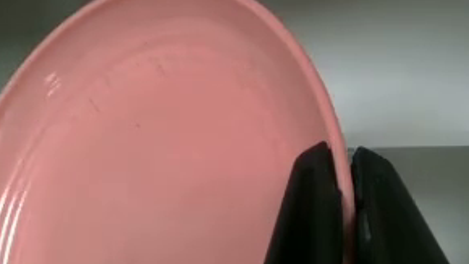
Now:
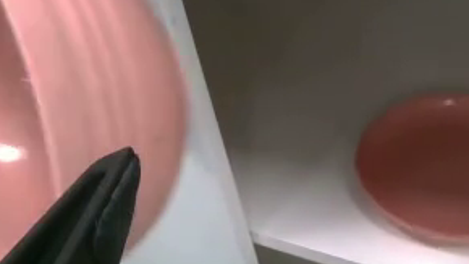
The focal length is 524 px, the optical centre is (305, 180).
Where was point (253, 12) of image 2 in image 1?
out of view
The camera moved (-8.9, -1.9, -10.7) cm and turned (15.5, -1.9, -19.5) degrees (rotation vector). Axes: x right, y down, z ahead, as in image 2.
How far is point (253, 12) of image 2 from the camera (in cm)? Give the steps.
Same point in image 1: out of view, so can't triangulate
Depth by eye ≈ 63.5 cm
